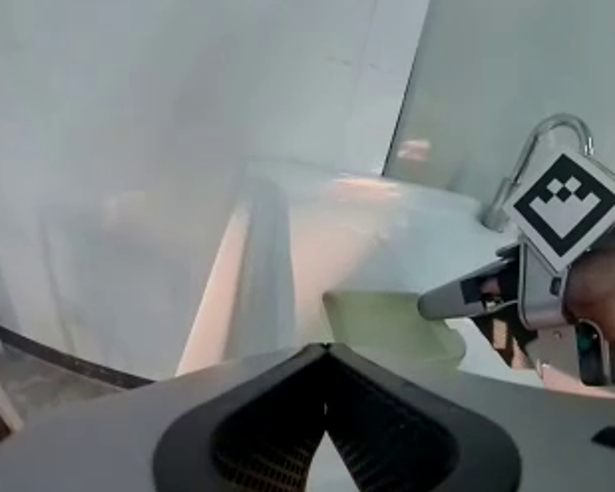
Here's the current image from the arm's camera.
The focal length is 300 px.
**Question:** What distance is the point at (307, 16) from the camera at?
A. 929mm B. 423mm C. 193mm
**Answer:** B. 423mm

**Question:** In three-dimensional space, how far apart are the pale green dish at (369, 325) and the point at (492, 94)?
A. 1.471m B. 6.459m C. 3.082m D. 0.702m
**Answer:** D. 0.702m

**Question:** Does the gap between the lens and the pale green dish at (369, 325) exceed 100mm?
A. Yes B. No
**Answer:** A. Yes

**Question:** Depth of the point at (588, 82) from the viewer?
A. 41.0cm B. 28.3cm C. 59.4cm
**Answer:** C. 59.4cm

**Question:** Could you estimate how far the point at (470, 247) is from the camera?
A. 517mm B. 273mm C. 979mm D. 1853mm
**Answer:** A. 517mm

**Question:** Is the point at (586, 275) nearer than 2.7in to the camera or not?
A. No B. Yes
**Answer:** A. No

